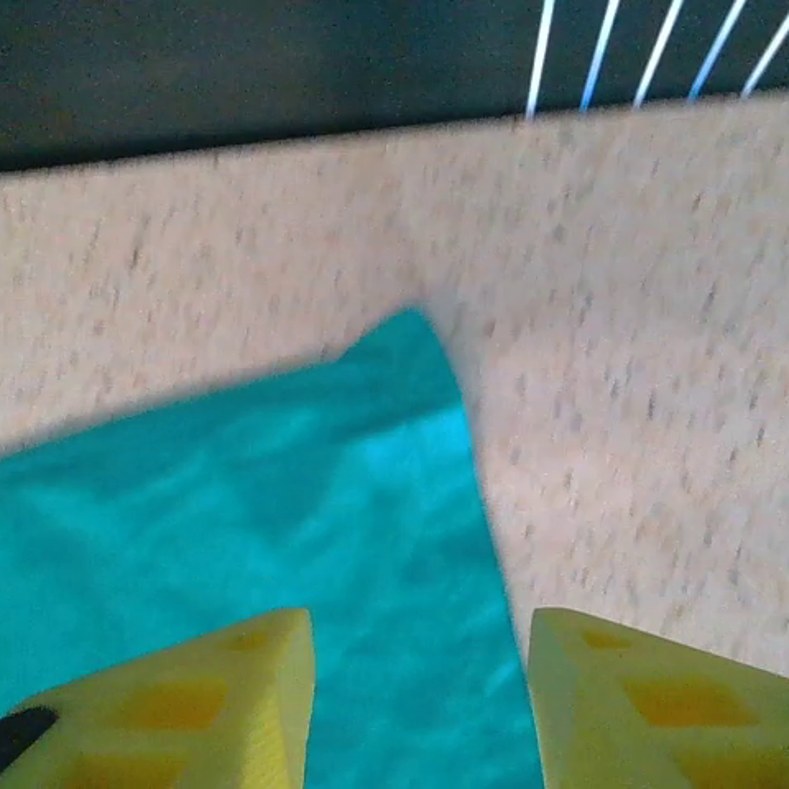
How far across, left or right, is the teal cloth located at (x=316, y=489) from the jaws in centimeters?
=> 3 cm to the left
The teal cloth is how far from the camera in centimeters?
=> about 19 cm
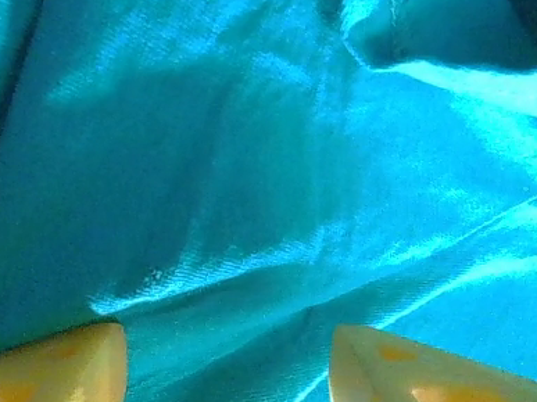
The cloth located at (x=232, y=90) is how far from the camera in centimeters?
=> about 9 cm
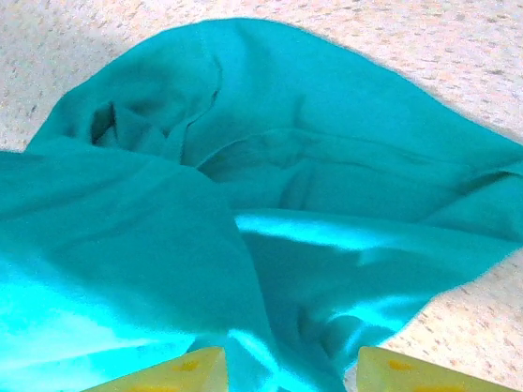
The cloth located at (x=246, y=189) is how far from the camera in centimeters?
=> about 21 cm
